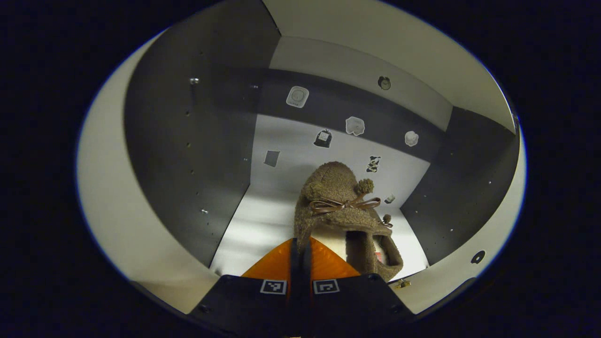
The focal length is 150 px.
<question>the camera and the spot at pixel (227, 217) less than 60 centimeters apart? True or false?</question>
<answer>true</answer>
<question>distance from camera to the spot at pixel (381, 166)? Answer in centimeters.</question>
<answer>36.3</answer>
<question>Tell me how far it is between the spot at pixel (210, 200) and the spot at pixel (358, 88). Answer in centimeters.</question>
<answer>35.5</answer>
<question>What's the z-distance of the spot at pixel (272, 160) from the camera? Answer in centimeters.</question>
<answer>35.1</answer>
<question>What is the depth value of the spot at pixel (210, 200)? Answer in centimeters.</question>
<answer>17.1</answer>
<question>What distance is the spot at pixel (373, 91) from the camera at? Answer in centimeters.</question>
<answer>25.7</answer>
